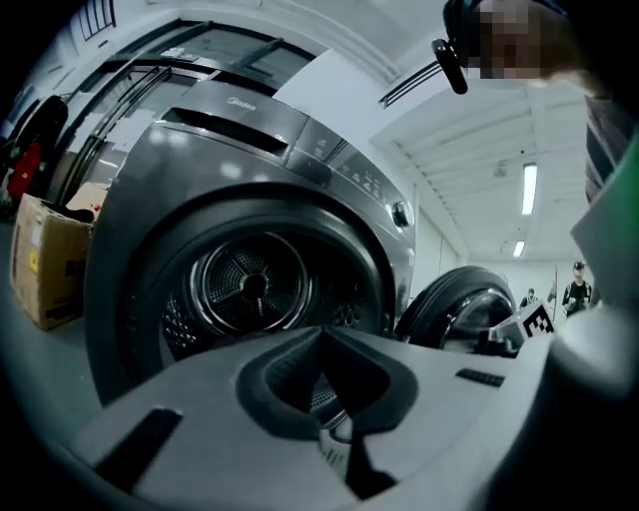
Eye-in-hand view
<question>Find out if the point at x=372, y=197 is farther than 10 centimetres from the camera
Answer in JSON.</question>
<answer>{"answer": true}</answer>
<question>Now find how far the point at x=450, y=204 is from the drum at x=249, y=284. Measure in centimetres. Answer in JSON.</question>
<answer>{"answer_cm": 369.1}</answer>
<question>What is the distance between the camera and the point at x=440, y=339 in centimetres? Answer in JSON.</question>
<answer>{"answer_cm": 22.7}</answer>
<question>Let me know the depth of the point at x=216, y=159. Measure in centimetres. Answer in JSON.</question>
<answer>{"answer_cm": 13.4}</answer>
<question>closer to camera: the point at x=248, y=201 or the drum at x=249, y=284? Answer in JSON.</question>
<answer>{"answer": "point at x=248, y=201"}</answer>
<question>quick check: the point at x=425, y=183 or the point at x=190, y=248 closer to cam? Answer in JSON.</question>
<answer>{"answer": "point at x=190, y=248"}</answer>
